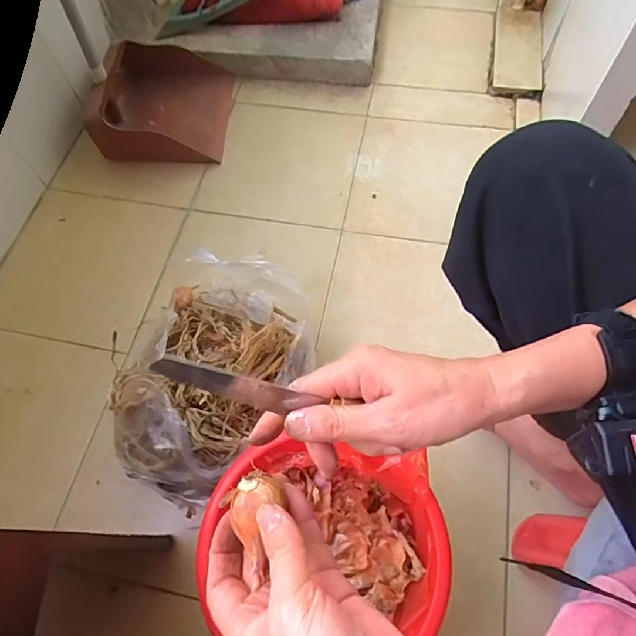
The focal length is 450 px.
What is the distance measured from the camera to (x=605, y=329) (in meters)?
0.263

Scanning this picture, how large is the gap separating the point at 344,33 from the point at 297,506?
41.30 inches

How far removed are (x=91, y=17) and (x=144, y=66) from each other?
0.153 m

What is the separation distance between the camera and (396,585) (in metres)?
0.437

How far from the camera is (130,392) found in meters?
0.577

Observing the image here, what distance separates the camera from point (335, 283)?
0.768 metres

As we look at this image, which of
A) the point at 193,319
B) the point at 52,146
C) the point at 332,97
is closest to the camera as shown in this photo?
the point at 193,319

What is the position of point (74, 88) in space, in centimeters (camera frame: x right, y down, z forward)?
(-49.9, -47.0, 92.4)

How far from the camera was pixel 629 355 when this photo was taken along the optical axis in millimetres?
257

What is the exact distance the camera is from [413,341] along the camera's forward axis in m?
0.716

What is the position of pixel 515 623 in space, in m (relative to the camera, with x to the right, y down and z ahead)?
(0.241, 0.372, 0.550)

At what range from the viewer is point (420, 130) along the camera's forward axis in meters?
0.933

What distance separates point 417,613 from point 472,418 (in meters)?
0.257

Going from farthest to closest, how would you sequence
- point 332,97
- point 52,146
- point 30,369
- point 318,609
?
point 332,97
point 52,146
point 30,369
point 318,609

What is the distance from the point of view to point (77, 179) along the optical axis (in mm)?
904

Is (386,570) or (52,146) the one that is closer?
(386,570)

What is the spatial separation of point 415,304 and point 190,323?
35.8 centimetres

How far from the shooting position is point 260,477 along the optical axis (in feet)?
0.855

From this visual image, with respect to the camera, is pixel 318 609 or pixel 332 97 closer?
pixel 318 609

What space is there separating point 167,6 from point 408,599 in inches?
49.99

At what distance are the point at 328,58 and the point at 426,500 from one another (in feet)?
2.988

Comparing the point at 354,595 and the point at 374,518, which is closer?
the point at 354,595

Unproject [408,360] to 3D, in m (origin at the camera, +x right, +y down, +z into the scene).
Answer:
(0.052, 0.024, 0.259)
